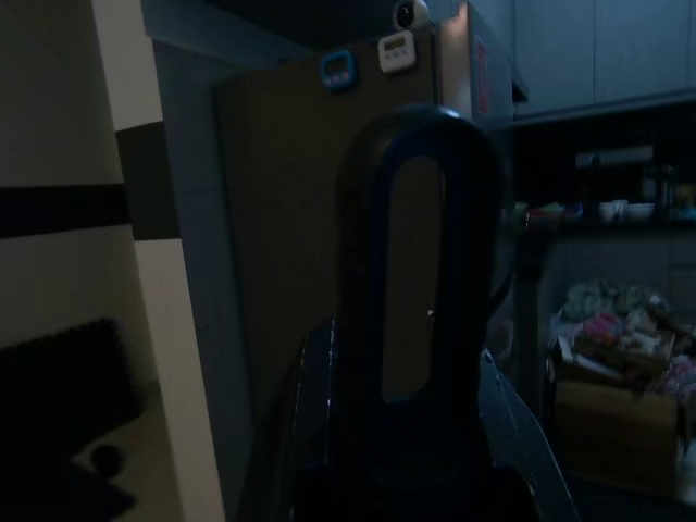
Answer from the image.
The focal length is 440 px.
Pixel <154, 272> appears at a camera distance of 79 centimeters.
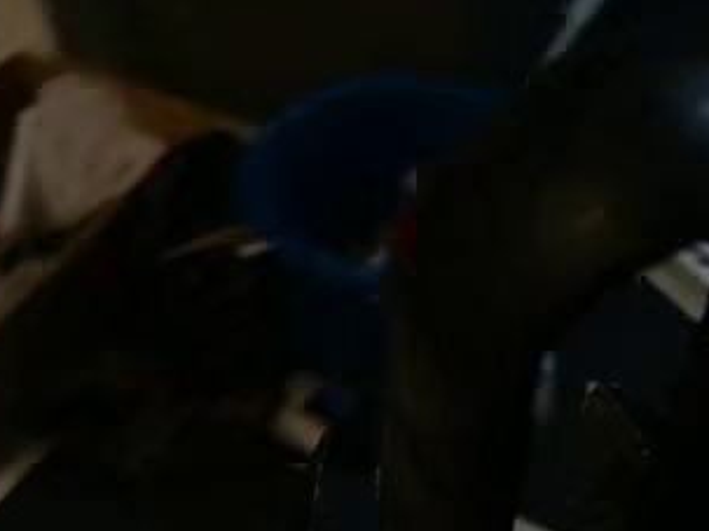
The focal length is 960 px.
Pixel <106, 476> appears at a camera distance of 85 centimeters.
